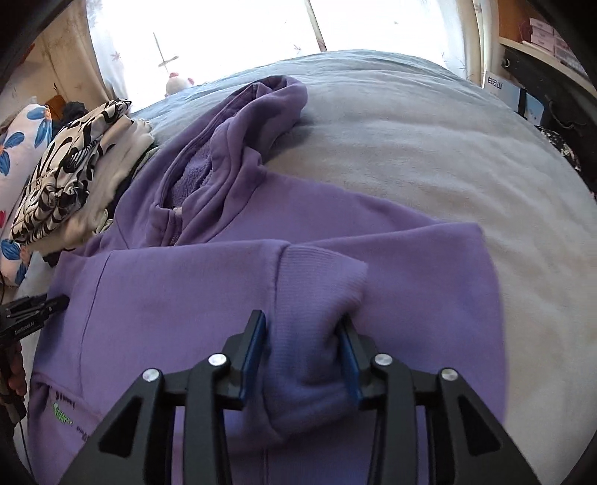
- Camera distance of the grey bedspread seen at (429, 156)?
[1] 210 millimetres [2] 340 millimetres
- [1] 210 millimetres
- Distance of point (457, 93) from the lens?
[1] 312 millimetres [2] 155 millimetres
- [1] 312 millimetres
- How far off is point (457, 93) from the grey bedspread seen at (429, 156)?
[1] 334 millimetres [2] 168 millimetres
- [1] 334 millimetres
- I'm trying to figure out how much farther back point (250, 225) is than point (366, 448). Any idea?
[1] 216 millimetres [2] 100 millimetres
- [2] 100 millimetres
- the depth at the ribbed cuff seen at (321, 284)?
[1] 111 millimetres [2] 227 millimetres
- [1] 111 millimetres
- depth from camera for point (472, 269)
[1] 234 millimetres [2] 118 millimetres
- [2] 118 millimetres
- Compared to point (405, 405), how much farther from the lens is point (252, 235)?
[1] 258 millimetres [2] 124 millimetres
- [2] 124 millimetres
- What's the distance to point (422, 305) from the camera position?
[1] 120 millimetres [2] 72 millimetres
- [1] 120 millimetres
